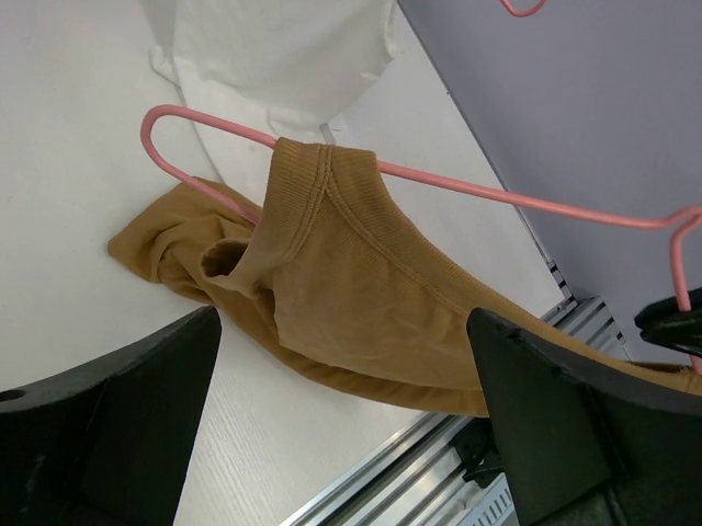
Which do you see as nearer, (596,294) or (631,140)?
(631,140)

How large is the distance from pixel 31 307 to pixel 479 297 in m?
0.39

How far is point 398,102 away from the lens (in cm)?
66.1

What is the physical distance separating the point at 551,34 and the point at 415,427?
0.60 meters

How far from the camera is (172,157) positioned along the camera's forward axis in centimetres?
47.1

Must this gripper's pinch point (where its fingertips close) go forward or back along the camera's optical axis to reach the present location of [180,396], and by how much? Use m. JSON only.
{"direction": "back", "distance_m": 0.035}

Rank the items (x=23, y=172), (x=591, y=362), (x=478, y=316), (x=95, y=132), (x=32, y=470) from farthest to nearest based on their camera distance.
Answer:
(x=95, y=132)
(x=23, y=172)
(x=478, y=316)
(x=591, y=362)
(x=32, y=470)

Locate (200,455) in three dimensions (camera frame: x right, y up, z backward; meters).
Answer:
(-0.142, -0.176, -0.396)

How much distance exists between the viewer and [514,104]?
2.380ft

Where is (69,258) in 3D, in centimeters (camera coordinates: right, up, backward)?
(-26.6, 0.8, -39.7)

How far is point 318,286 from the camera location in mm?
228

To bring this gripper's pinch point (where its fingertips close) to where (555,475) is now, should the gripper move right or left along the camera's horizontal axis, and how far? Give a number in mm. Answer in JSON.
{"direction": "right", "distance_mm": 45}

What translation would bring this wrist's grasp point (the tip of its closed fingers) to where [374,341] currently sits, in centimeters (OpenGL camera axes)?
(1.6, -2.8, -12.1)

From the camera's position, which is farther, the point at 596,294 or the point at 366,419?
the point at 596,294

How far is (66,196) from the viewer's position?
41.1 centimetres

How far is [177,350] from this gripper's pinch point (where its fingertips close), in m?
0.06

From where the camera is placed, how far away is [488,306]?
19.5 centimetres

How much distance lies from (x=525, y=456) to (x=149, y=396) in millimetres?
92

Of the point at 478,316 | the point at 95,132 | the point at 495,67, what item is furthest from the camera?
the point at 495,67

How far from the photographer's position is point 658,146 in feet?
1.94

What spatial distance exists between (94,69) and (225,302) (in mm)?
299

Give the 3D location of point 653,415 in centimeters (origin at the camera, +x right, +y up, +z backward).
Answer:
(4.4, -2.2, -6.1)

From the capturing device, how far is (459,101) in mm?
796

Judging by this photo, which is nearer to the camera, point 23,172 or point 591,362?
point 591,362

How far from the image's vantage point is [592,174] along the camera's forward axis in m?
0.67

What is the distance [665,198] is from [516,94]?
28.2cm

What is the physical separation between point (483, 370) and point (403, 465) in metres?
0.39
